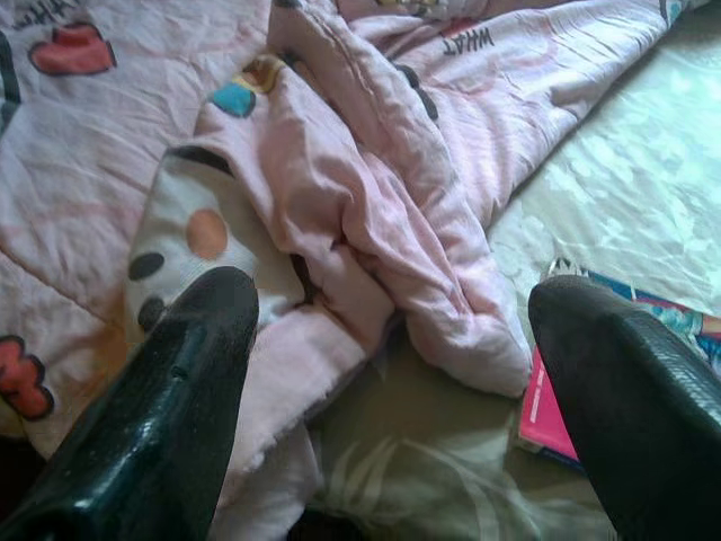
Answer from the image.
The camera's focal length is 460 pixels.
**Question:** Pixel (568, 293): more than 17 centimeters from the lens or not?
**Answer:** no

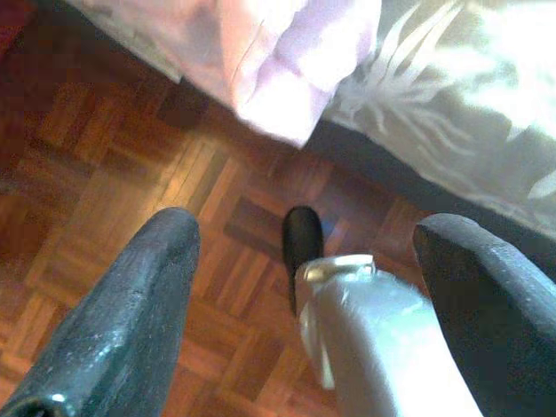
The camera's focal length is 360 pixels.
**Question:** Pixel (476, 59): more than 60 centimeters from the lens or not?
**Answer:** no

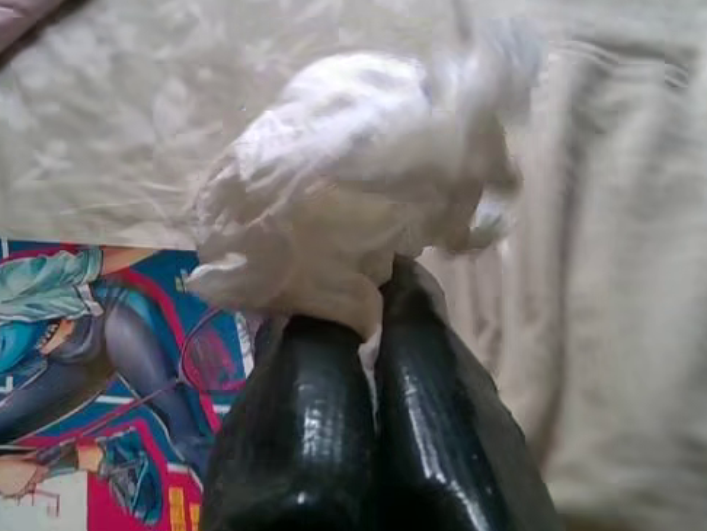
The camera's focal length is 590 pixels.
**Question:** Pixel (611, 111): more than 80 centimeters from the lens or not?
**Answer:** no

